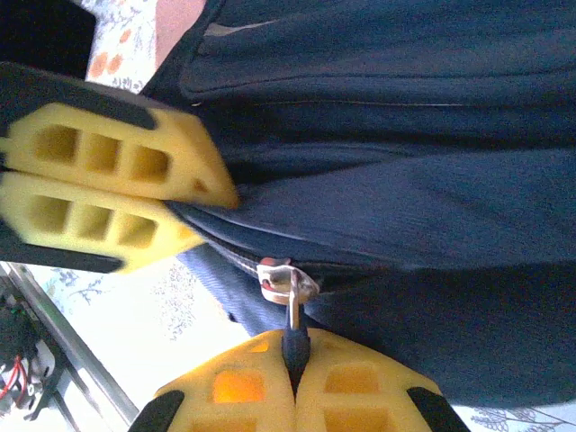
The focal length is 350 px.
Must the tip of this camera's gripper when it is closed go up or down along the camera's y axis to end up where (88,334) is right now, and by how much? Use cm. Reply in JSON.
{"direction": "down", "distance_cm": 7.8}

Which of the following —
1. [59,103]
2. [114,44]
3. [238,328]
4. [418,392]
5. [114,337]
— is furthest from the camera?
[114,44]

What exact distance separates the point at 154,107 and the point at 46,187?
0.036 metres

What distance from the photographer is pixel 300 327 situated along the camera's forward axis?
0.258 ft

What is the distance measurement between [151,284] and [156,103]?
234 millimetres

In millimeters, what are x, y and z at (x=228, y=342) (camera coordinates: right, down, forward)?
(-44, 89, 247)

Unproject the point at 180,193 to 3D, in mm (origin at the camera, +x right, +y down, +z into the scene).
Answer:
(-33, -7, 106)

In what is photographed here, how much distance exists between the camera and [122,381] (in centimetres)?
29.4

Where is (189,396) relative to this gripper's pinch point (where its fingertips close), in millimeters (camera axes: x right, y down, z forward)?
(-19, -4, -32)

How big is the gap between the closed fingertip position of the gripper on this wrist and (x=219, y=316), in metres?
0.176

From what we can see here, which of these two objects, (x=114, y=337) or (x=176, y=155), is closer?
(x=176, y=155)

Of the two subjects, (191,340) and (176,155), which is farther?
(191,340)

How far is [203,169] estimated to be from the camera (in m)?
0.104

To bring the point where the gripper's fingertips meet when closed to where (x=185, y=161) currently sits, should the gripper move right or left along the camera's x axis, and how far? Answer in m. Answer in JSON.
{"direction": "left", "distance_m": 0.032}

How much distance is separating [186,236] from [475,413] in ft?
0.521

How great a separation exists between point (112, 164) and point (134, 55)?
383 millimetres

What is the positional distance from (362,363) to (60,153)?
94mm

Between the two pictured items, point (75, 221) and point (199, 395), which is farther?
point (75, 221)

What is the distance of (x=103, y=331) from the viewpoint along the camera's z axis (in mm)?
322

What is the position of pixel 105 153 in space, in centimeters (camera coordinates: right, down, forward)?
(-5.2, -1.8, 9.8)

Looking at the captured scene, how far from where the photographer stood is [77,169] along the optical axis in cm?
9.4

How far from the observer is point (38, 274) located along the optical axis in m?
0.409

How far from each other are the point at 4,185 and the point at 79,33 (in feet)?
0.237

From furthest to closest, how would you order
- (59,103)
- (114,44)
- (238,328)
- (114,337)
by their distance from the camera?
(114,44) → (114,337) → (238,328) → (59,103)

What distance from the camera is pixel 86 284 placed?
353mm

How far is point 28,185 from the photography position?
92 mm

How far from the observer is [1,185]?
0.090 meters
